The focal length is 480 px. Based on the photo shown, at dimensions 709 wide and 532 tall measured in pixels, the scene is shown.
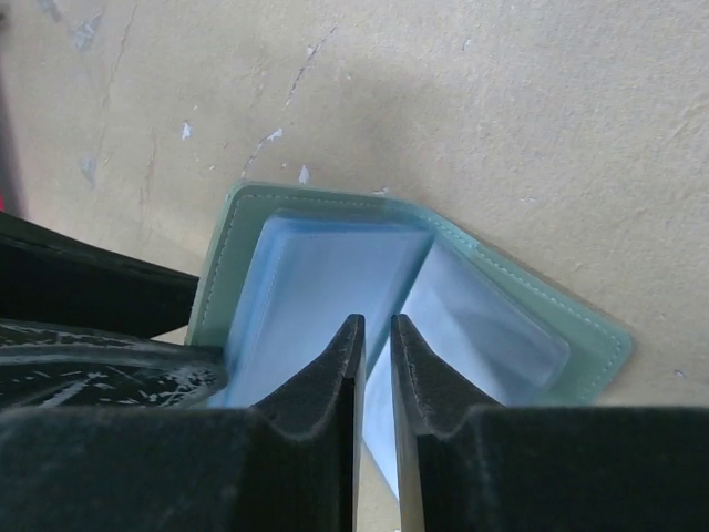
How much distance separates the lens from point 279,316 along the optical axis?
140 mm

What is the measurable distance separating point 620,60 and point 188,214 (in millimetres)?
195

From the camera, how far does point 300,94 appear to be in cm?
19.5

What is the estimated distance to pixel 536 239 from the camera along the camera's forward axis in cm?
15.7

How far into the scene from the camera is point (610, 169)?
14.2cm

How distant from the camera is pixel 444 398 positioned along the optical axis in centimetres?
8.1

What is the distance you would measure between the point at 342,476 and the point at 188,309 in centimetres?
10.7

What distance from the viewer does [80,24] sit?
10.17 inches

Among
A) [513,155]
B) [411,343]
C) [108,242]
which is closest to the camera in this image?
[411,343]

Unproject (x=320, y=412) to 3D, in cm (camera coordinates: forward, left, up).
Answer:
(7.5, 0.5, -2.3)

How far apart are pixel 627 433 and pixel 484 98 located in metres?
0.14

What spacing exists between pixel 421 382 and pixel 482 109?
0.11m

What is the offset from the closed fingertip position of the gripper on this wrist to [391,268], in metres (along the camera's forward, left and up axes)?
(0.016, -0.006, 0.017)

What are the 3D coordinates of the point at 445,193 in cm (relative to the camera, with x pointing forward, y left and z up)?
(17.1, -3.3, 2.6)

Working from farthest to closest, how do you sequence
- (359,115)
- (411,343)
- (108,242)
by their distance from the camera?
1. (108,242)
2. (359,115)
3. (411,343)

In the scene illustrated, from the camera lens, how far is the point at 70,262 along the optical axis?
14.9 centimetres

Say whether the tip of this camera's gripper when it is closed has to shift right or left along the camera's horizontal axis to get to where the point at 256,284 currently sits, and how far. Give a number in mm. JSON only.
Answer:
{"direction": "left", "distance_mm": 34}

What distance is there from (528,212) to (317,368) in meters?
0.10

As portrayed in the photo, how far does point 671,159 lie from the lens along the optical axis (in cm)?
13.3

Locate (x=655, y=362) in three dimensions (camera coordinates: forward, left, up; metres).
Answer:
(0.144, -0.094, -0.030)

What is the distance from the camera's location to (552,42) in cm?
14.4

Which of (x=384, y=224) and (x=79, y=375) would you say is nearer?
(x=79, y=375)

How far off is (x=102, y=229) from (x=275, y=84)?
149 mm

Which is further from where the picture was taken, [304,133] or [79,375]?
[304,133]

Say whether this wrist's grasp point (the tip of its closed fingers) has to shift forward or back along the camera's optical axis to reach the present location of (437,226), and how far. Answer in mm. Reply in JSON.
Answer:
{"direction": "forward", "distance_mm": 25}

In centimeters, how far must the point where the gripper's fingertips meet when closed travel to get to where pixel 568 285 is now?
6.5

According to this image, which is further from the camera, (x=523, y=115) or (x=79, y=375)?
(x=523, y=115)
